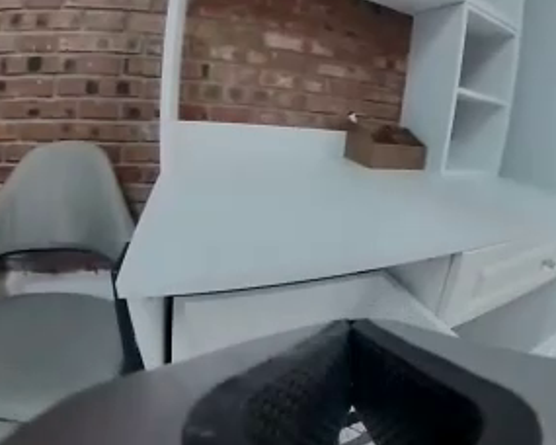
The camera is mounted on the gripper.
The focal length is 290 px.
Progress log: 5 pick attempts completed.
Depth estimate for the drawer @ (274, 307), please. I need it in centimeters.
45.4
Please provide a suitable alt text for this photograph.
A robot gripper faces a desk with built-in shelving, set against a brick wall beside a chair.
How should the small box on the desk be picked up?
Grip it gently by its sides, keeping it upright.
the depth at pixel (317, 112)? I need it in centimeters.
89.7
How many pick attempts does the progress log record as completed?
5 pick attempts.
Can you tell how far pixel (519, 131) is from the camera? I need it in centimeters.
90.0
Pixel (149, 309) is less than 70 centimeters from camera, true? Return a boolean.
true
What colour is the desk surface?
The desk surface is white.
